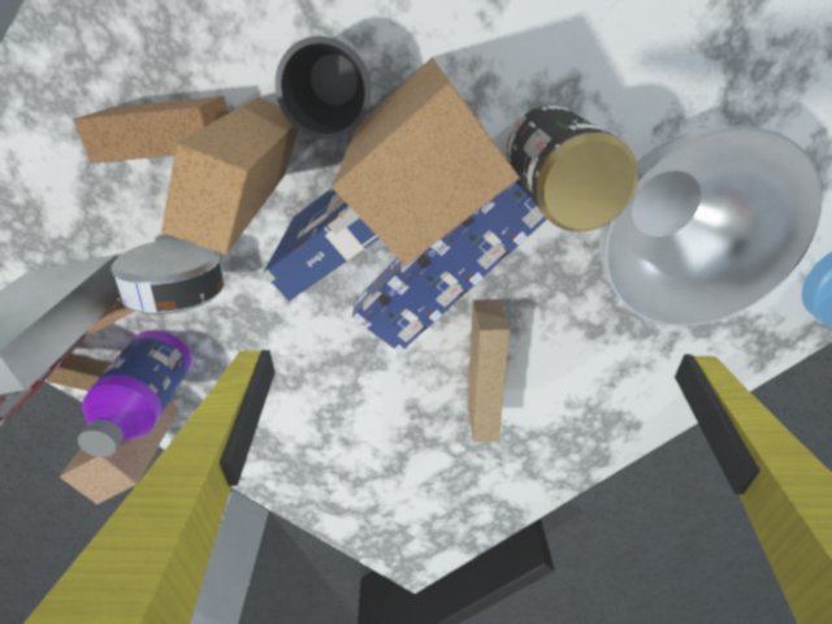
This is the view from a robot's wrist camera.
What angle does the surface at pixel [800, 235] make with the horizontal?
84 degrees
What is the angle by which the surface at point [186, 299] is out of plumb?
54 degrees
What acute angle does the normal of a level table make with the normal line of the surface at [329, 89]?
0 degrees
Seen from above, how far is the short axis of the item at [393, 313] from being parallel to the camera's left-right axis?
45 degrees
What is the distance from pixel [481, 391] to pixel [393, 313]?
11.5 cm
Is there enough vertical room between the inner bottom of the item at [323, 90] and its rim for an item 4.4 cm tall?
Yes
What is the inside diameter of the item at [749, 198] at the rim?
15.9 cm
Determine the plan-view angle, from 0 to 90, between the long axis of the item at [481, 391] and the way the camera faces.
1 degree
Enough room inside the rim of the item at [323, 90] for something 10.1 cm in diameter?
No
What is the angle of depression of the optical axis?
60 degrees
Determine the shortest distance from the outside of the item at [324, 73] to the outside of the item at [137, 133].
5.7 cm
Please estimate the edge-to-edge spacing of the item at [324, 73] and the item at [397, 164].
0.4 cm
